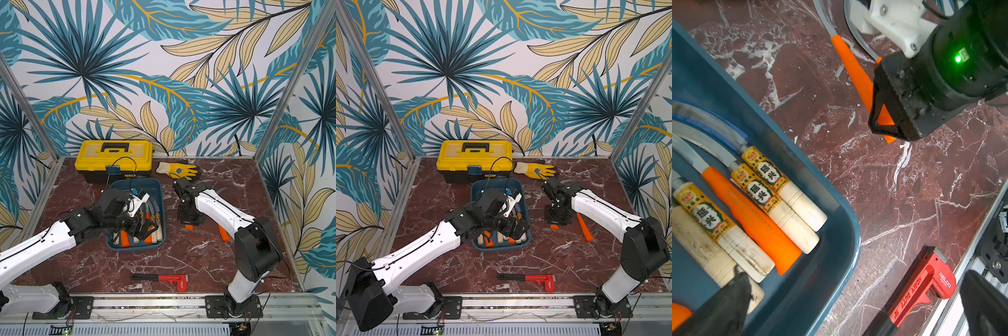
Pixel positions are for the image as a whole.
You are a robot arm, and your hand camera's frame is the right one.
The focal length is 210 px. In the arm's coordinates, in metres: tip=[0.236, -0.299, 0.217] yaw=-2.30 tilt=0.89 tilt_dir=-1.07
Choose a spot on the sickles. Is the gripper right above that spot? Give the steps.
Sickles: pixel (749, 212)
Where the gripper would land: (798, 257)
Gap right in the image ~ -0.058 m
Gap up in the image ~ 0.046 m
Image right, in the arm's axes = (cos(yaw), sin(yaw)) = (cos(-2.30), sin(-2.30)) = (-0.666, -0.746)
Image up, in the arm's axes = (-sin(yaw), cos(yaw)) = (0.746, -0.666)
Move = gap right * image right + gap up * image up = -0.058 * (-0.666, -0.746) + 0.046 * (0.746, -0.666) = (0.073, 0.013) m
New position = tip + move = (0.236, -0.299) + (0.073, 0.013) = (0.309, -0.286) m
Distance to move = sqrt(0.073**2 + 0.013**2) = 0.074 m
Lined up (within 0.02 m)? 0.074 >= 0.02, so no
